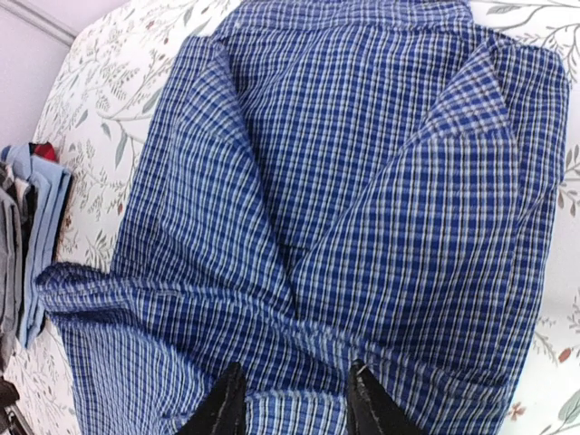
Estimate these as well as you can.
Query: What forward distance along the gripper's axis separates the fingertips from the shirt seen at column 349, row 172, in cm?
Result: 9.0 cm
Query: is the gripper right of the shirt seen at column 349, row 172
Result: no
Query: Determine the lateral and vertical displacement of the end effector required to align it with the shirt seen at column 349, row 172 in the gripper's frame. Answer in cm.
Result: right by 2.9 cm; up by 4.0 cm
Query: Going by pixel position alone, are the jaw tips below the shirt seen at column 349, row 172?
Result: yes
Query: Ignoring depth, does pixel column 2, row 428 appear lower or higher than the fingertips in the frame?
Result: lower
